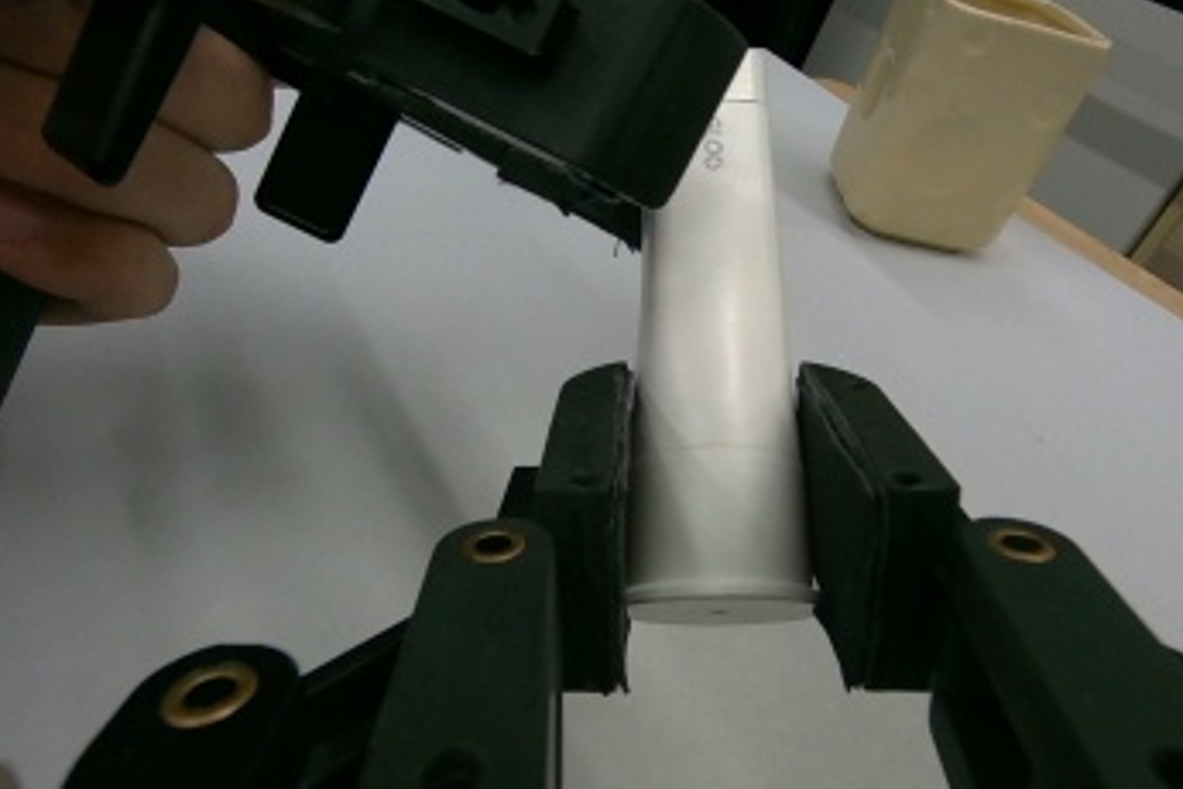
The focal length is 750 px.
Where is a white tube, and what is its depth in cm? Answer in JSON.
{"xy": [718, 540], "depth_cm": 7.7}
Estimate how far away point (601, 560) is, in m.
0.067
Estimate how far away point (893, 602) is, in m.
0.068
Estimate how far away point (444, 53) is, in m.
0.086
